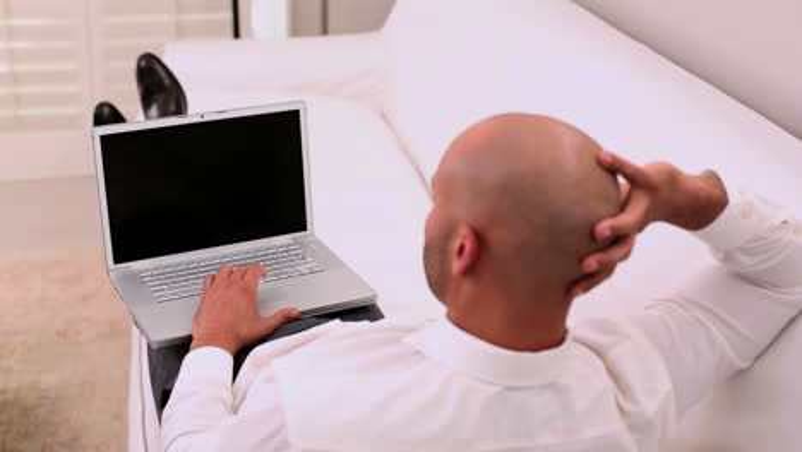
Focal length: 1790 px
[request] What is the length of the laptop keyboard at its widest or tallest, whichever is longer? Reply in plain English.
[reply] 0.30 meters, roughly.
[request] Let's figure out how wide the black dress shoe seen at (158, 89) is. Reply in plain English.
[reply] 0.09 meters wide.
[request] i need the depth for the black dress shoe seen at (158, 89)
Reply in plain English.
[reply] Depth: 3.86 meters.
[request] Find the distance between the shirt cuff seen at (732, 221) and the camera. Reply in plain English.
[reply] I'd estimate 2.41 meters.
